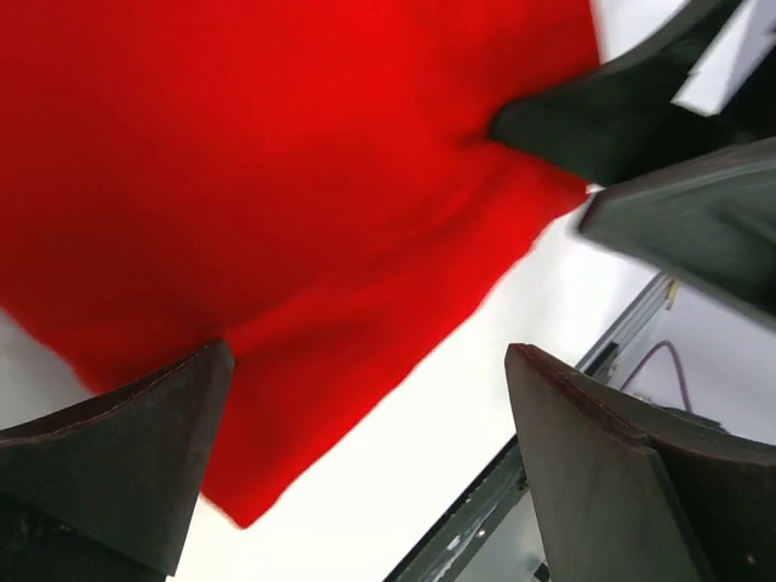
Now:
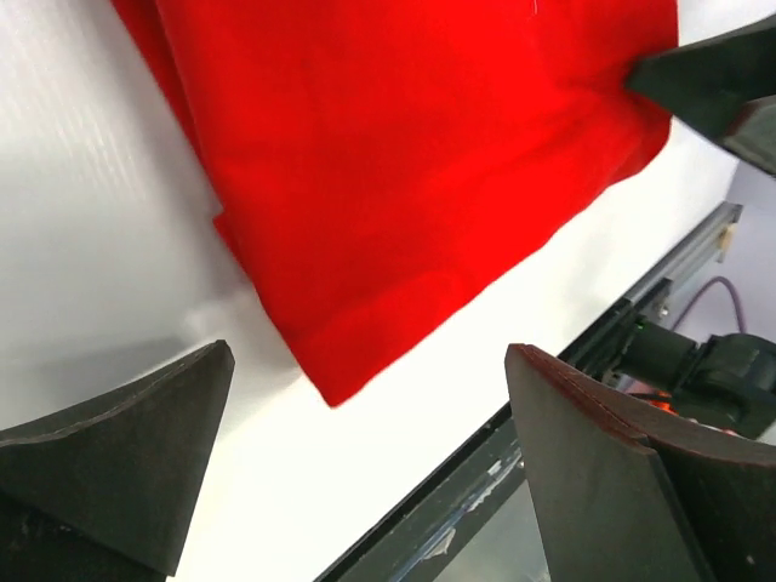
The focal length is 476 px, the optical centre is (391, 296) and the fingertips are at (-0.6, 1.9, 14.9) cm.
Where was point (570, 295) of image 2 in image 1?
[498, 389]
